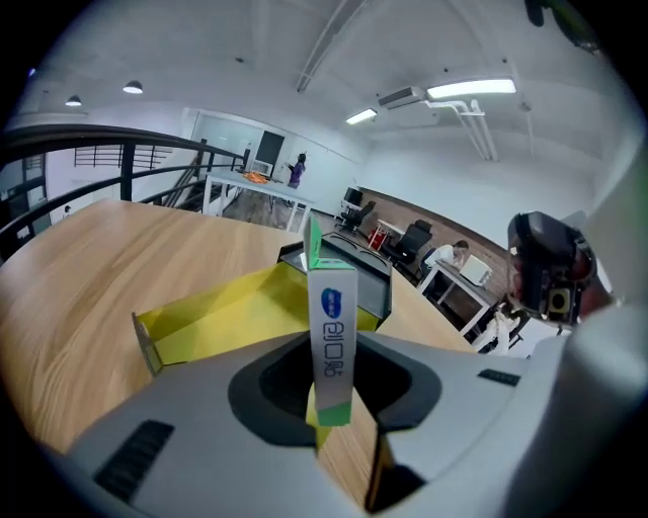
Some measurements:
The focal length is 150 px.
The point at (376, 131) from the point at (220, 134), distance, in meters? -> Approximately 5.25m
The point at (293, 327) from the point at (289, 273), distance, in meters? -> Approximately 0.10m
The point at (191, 216) from the point at (440, 144), distance, in meters? -> Approximately 4.38m
